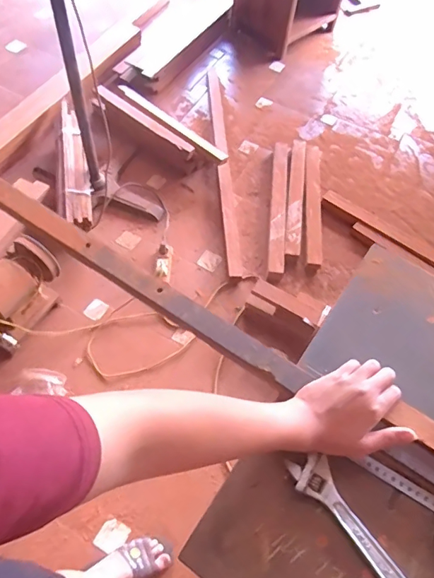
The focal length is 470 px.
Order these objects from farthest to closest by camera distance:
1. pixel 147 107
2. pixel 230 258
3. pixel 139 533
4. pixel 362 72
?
pixel 362 72, pixel 147 107, pixel 230 258, pixel 139 533

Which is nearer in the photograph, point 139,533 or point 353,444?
point 353,444

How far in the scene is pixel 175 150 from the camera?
1870 millimetres

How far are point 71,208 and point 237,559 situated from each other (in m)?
1.326

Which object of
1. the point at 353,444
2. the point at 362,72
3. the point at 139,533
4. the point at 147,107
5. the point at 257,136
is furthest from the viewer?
the point at 362,72

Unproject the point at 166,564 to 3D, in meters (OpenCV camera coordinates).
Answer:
(-0.129, 0.700, 1.184)

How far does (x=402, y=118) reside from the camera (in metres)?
2.241

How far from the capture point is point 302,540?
0.496 meters

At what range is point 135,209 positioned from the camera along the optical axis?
5.725ft

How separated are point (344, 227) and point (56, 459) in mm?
1687

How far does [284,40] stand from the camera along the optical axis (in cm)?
236.5

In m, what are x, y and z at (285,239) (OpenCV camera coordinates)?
(0.253, -0.181, 1.712)

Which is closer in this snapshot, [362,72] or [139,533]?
[139,533]

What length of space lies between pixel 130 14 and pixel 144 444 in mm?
2616

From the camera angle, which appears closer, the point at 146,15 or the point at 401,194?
the point at 401,194

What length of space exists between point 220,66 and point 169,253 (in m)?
1.233

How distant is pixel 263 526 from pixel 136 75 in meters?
2.033

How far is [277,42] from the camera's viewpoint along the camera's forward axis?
7.822 feet

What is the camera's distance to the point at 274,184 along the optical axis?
1850mm

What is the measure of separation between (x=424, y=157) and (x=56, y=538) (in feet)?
6.691

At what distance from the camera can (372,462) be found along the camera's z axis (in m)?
0.544

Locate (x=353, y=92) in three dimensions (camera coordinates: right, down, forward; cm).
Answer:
(67.7, -97.9, 231.7)

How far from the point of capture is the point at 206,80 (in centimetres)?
225.8
